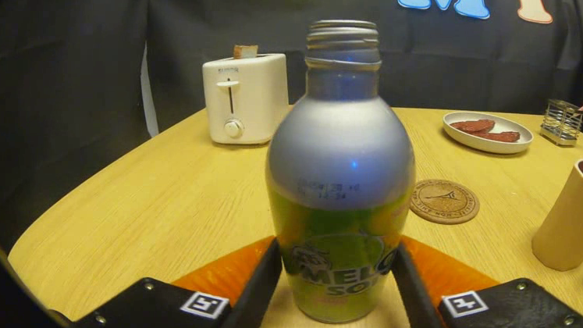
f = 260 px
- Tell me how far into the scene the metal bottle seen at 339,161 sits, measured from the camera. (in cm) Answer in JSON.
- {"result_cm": 8.2}
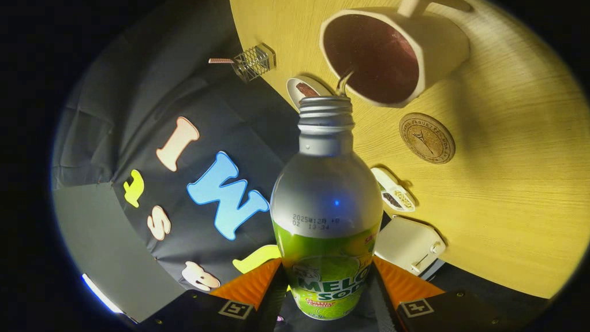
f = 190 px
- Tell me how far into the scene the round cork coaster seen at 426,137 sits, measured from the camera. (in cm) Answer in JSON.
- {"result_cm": 24.1}
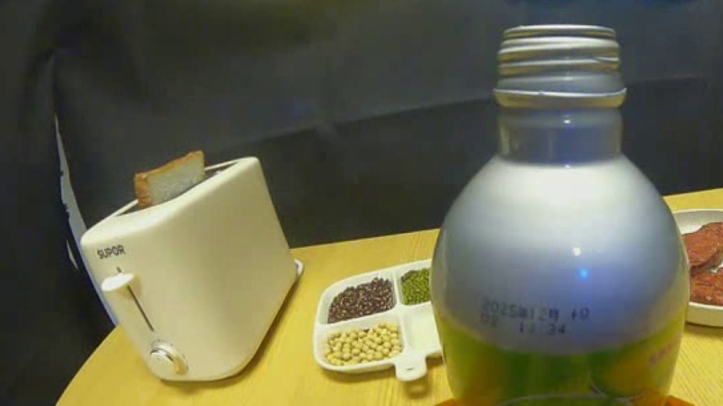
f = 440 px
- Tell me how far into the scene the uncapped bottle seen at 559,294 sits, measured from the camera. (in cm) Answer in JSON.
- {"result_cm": 7.3}
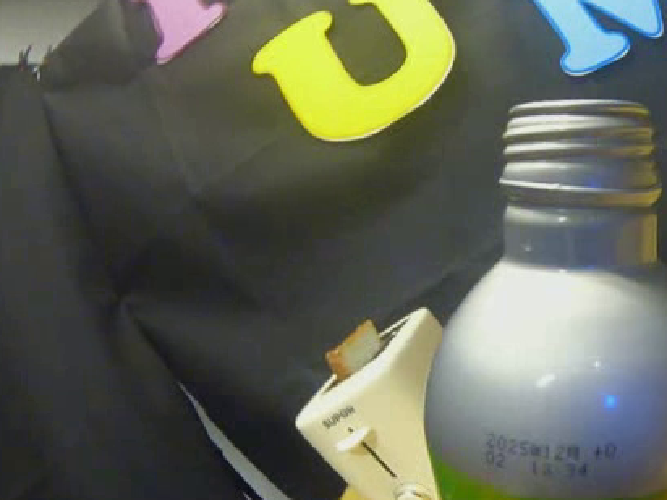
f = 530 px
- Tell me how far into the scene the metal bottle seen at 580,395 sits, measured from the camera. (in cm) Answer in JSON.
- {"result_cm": 7.1}
